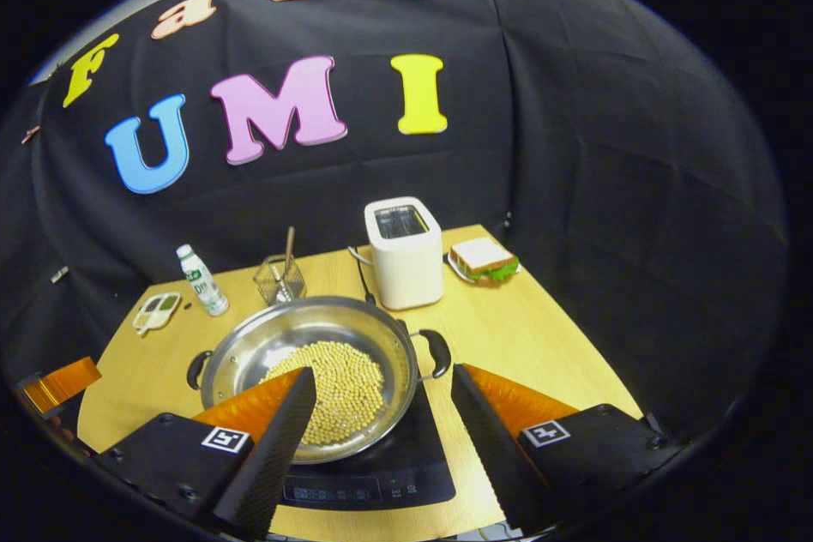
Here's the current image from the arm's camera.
Quick one: depth of the white two-slot toaster @ (404, 252) in meters? Leave out the unit.
=> 0.440
Determine whether the white two-slot toaster @ (404, 252) is narrower than 0.24 m.
=> yes
When you look at this photo, can you tell me which of the two, the black flat induction cooktop @ (395, 460) or the small plate @ (459, 273), is positioned farther away from the camera that took it?
=> small plate
Give me the depth of the wooden stick @ (290, 242). I need it in meters. Leave out the unit.
=> 0.591
Does the white plastic drink bottle @ (202, 281) or the light wooden desk @ (515, 340) sit farther from the camera?
=> white plastic drink bottle
Along the viewing direction, how far away is the round stainless-steel pot @ (310, 348) in meters? Leave out the unit.
=> 0.388
